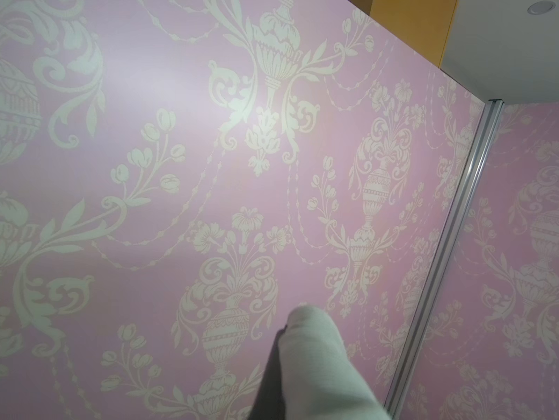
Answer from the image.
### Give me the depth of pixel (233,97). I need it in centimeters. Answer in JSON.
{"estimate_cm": 32.9}

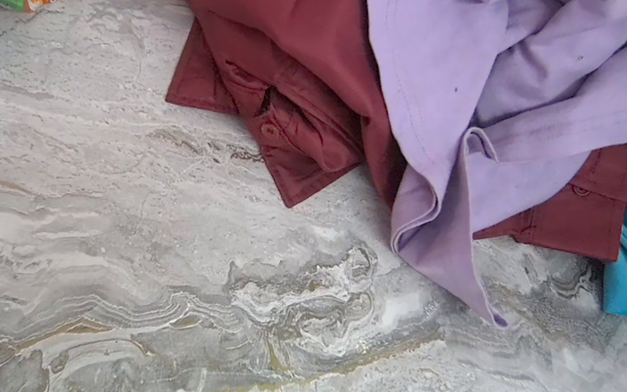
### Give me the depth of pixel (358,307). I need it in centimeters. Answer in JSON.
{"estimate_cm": 30.7}

